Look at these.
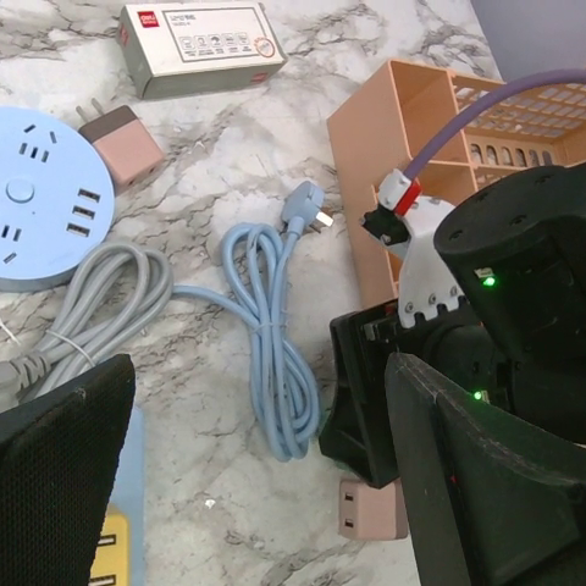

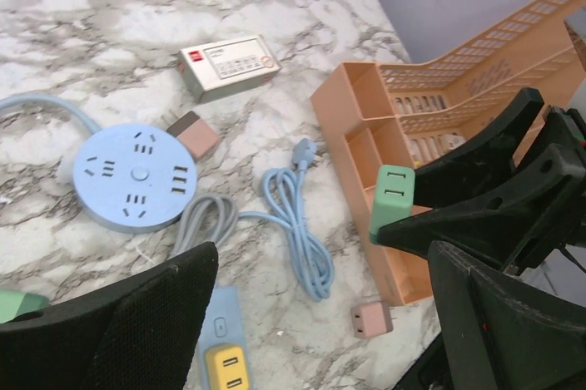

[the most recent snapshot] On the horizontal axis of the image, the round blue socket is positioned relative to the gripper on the left.
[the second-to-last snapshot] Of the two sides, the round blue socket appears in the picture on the left.
